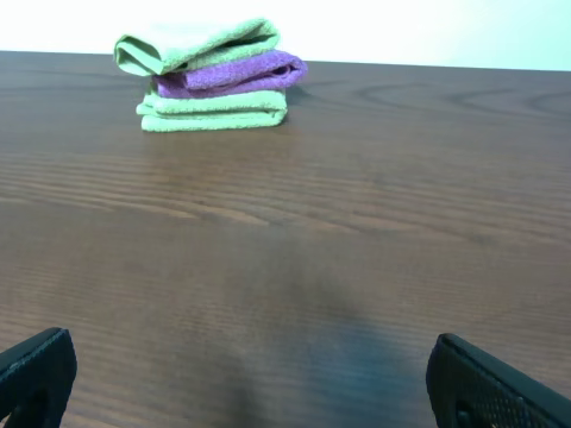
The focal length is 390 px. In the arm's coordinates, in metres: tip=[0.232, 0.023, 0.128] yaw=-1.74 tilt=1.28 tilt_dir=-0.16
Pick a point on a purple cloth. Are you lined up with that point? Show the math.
Purple cloth: pixel (270, 70)
Where the gripper would land if lowered vertically: below the image
Gap right in the image ≈ 0.020 m
Gap up in the image ≈ 0.362 m
Image right, in the arm's axes = (cos(yaw), sin(yaw)) = (cos(-1.74), sin(-1.74)) = (-0.168, -0.986)
Image up, in the arm's axes = (-sin(yaw), cos(yaw)) = (0.986, -0.168)
Move = gap right * image right + gap up * image up = 0.020 * (-0.168, -0.986) + 0.362 * (0.986, -0.168) = (0.354, -0.081) m
Target = tip + move = (0.232, 0.023) + (0.354, -0.081) = (0.586, -0.058) m
Distance to move = sqrt(0.354^2 + (-0.081)^2) = 0.363 m
Lined up (within 0.02 m)? 0.363 >= 0.02, so no
